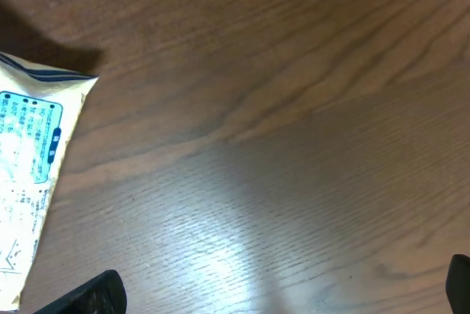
gripper-frame offset to the white pouch at <26, 96>	Left 6 inches, up 1 inch, forward 5 inches.
